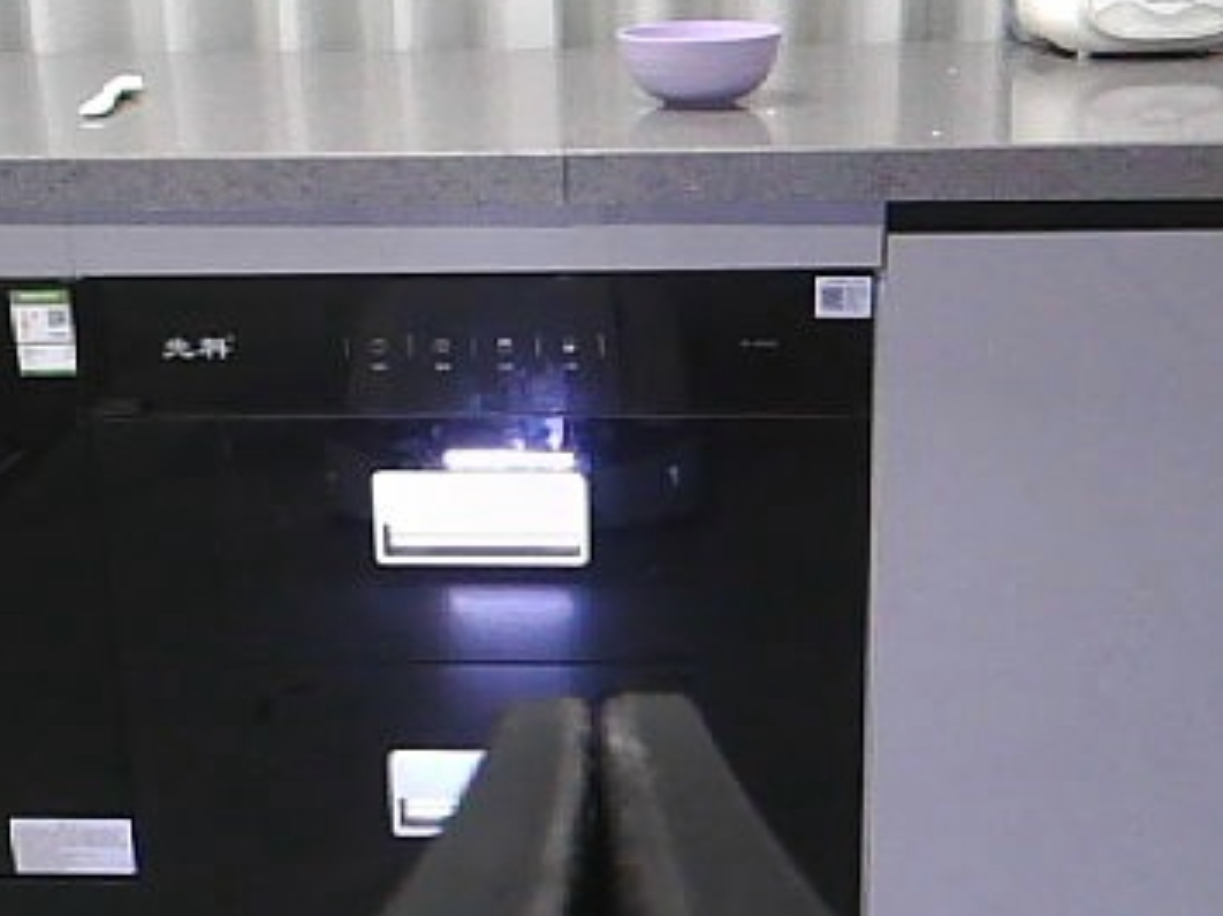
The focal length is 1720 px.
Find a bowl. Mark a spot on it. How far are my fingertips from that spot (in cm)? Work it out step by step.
Where the fingertips would meet: at (598, 828), depth ~ 12.0 cm
Bowl: at (696, 60), depth ~ 133.0 cm
Ahead = object depth - fingertip depth = 133.0 - 12.0 = 121.0 cm
Right of the fingertips ~ 7.7 cm
Down from the fingertips ~ -29.2 cm
Total distance = sqrt(ahead**2 + right**2 + down**2) = sqrt(121.0**2 + 7.7**2 + (-29.2)**2) = 124.7 cm
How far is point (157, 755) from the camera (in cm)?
139.1
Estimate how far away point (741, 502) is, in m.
1.288
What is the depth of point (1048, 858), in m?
1.366
